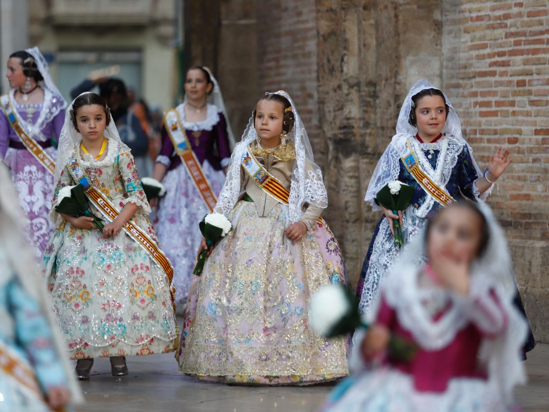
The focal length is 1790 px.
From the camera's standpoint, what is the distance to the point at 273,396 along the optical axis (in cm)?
1072

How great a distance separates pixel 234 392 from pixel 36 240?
4.21m

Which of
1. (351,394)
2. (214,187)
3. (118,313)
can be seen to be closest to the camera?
(351,394)

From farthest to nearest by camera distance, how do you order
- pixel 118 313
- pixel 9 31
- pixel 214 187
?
pixel 9 31
pixel 214 187
pixel 118 313

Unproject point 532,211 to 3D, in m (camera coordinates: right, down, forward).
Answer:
(2.10, 0.05, 14.52)

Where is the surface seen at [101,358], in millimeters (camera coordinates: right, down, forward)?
(-1301, 1143, 13423)

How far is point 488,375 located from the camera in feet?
20.1

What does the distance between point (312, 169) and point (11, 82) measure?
4.10m

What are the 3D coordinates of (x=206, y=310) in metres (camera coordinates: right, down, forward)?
(-0.43, 0.67, 11.37)

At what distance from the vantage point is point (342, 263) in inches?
463

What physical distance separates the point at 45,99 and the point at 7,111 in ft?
1.10

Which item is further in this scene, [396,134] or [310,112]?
[310,112]

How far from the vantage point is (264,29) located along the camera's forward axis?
21.1 m

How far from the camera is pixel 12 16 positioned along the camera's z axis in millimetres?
49952

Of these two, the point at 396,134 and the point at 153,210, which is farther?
the point at 153,210

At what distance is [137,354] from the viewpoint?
11226mm

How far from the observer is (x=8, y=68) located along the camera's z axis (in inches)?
590

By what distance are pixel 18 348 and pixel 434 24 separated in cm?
1068

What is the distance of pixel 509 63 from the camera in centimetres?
1491

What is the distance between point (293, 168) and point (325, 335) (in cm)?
588

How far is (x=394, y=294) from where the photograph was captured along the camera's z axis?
20.6 feet

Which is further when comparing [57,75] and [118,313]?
[57,75]

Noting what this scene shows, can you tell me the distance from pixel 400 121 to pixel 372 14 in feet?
16.1
